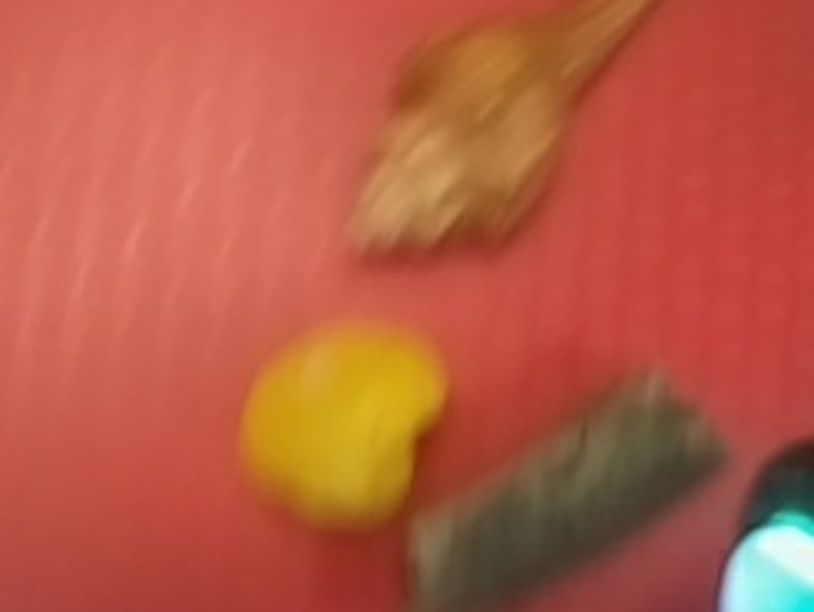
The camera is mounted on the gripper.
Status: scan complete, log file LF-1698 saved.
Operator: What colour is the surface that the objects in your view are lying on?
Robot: The surface is red.
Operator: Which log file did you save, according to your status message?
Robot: The log file I saved is LF-1698.
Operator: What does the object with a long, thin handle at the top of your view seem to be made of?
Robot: Probably wood
Operator: How wide does the thing at pixel x=342, y=421 measure?
Robot: approx. 2.8 cm
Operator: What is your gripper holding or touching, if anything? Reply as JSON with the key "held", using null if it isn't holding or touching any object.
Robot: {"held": null}
